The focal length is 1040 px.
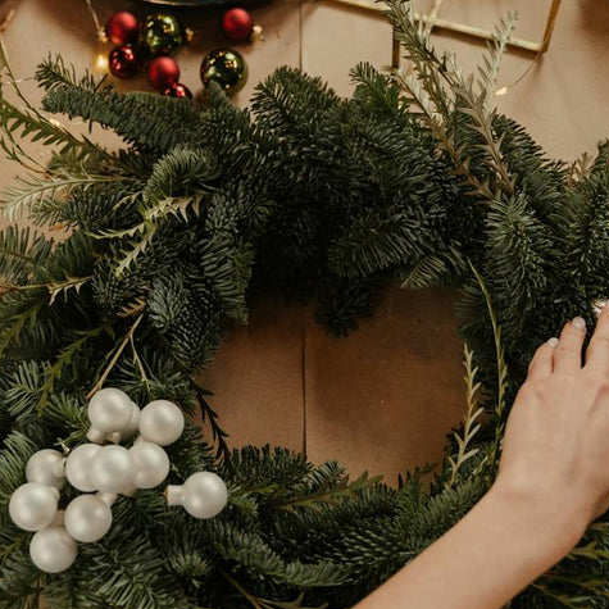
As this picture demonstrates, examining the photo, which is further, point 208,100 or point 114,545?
point 208,100

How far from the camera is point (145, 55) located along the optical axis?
1.05m

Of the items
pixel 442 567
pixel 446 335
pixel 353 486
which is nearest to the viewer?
pixel 442 567

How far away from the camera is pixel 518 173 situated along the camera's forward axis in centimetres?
82

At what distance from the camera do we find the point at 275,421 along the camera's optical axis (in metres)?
0.93

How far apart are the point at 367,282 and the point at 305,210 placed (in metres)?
0.10

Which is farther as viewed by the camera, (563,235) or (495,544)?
(563,235)

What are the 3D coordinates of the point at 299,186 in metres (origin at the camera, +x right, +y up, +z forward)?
(0.00, 0.10, 0.84)

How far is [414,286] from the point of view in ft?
2.71

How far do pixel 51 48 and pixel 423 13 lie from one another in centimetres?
40

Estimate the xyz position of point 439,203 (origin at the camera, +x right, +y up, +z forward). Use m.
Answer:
(0.11, 0.08, 0.82)

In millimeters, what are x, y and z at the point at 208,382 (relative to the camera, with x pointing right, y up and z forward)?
(-87, -70, 942)

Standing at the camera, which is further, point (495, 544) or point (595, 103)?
point (595, 103)

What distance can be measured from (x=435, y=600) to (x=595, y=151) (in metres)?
0.54

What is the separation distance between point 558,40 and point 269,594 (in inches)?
25.1

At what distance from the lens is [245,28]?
3.43 feet

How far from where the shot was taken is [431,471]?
32.8 inches

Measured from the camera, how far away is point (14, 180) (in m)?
1.03

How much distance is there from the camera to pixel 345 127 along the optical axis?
81 centimetres

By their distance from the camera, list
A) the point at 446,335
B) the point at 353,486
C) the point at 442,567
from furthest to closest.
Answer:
the point at 446,335
the point at 353,486
the point at 442,567

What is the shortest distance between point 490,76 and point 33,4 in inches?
22.3

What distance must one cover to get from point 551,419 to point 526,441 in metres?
0.02

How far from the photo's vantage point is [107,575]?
2.37ft
